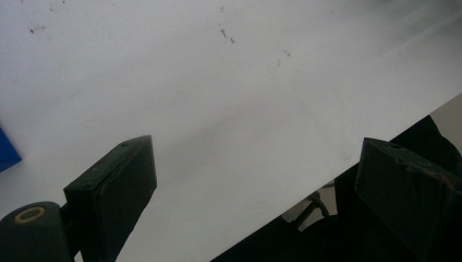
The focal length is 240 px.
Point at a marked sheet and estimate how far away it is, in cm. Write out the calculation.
Pixel: (218, 98)
Edge pixels: (5, 130), (403, 130)
Span in pixels = 403 - 5 = 398 px
True span ≈ 34.4 cm
Depth = focal length · true span / span in pixels = 240 · 34.4 / 398 = 20.7 cm
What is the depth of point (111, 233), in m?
0.064
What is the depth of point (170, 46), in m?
0.195
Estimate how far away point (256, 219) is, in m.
0.205
